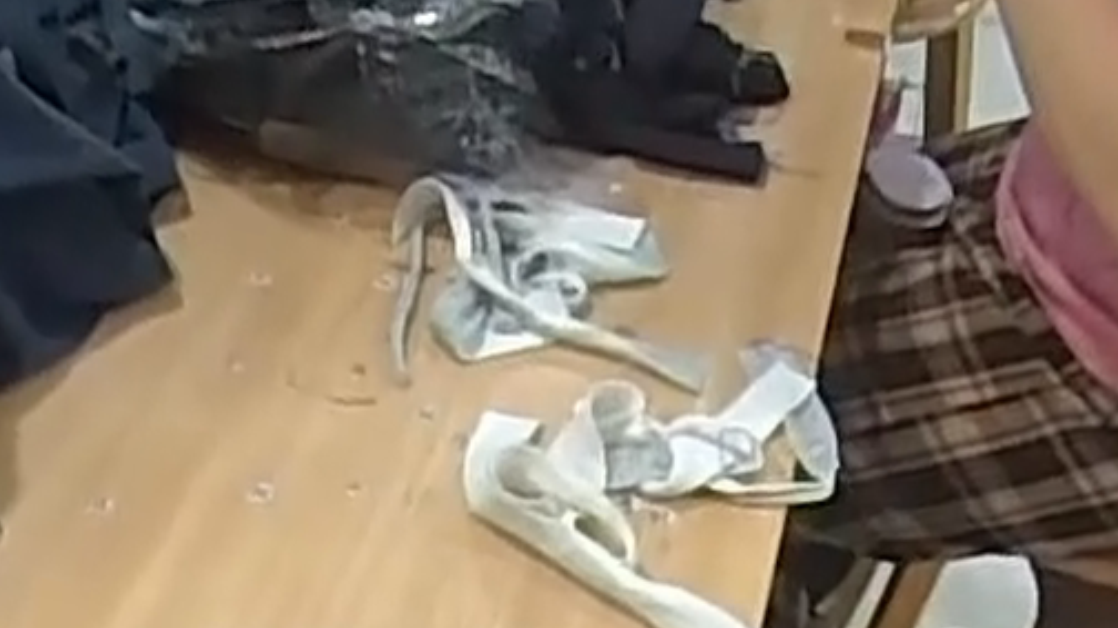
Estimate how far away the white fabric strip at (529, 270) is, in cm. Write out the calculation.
Edges: (389, 344), (709, 368)
Real size ~ 16.1 cm
Size in pixels = sqrt((709 - 389)**2 + (368 - 344)**2) = 321 px
Focal length ~ 1650 px
Depth = focal length * real size / size in pixels = 1650 * 16.1 / 321 = 82.8 cm
